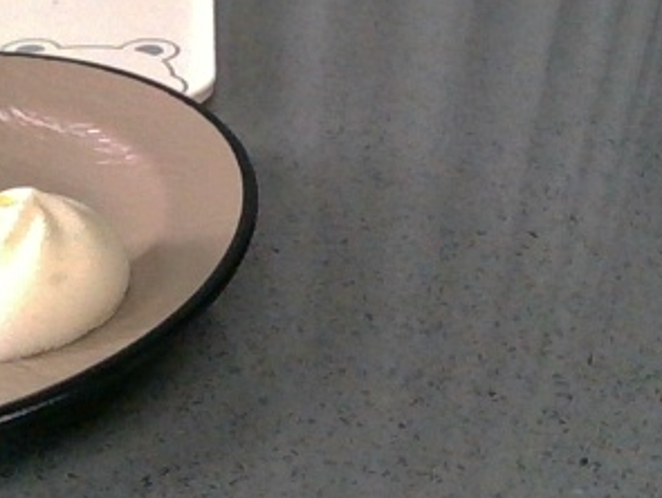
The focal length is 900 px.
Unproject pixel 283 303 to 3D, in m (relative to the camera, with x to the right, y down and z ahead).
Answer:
(-0.017, 0.019, 0.322)

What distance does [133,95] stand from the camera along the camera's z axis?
1.146 ft

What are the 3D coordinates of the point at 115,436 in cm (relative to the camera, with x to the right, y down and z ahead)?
(-6.4, 5.5, 26.2)

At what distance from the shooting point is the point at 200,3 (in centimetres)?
56.0

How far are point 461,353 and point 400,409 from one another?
0.037 meters

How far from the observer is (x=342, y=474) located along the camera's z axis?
25.9cm

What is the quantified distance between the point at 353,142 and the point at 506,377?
169 mm

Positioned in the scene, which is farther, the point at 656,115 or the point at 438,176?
the point at 656,115

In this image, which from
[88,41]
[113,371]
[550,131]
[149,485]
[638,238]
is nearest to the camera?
[113,371]

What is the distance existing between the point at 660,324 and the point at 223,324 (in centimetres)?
15.4

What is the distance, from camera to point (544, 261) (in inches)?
14.11

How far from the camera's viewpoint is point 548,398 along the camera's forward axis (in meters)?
0.293

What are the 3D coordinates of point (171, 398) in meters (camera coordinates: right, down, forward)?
(-0.050, 0.046, 0.276)

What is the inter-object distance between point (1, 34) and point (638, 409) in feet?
1.317

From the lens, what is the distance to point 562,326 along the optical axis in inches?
12.79

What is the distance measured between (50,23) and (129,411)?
0.335 meters

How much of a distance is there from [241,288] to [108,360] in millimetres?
108

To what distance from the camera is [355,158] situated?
1.377ft

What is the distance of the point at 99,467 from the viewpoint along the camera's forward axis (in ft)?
0.823

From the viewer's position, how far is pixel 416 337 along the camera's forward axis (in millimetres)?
313

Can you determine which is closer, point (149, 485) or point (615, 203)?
point (149, 485)

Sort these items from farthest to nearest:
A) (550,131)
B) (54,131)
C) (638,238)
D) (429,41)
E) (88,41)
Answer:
(429,41) > (88,41) > (550,131) > (638,238) > (54,131)
